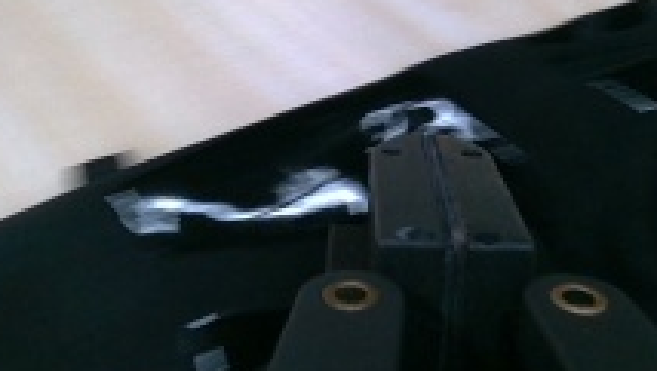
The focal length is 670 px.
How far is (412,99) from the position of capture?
0.127 meters

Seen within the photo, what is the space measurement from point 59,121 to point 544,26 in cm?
11.4

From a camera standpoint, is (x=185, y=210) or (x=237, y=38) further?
(x=237, y=38)

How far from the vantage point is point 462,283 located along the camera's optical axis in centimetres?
7.6

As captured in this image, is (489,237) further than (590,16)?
No

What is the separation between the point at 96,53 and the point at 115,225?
62mm

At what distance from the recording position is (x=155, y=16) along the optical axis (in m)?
0.158

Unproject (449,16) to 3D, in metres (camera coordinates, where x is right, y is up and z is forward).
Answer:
(0.029, 0.041, 0.158)

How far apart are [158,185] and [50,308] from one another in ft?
0.081

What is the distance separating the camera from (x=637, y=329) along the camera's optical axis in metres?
0.064

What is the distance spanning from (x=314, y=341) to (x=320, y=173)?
5.3cm

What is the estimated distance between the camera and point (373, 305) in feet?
0.228

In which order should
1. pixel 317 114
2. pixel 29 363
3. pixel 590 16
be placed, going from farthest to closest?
pixel 590 16 → pixel 317 114 → pixel 29 363

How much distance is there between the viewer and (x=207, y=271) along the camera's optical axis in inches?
4.10

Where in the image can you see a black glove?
[16,354]

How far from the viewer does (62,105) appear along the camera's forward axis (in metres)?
0.150

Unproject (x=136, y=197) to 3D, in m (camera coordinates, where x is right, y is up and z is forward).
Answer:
(-0.031, -0.002, 0.111)

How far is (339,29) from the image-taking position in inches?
6.18
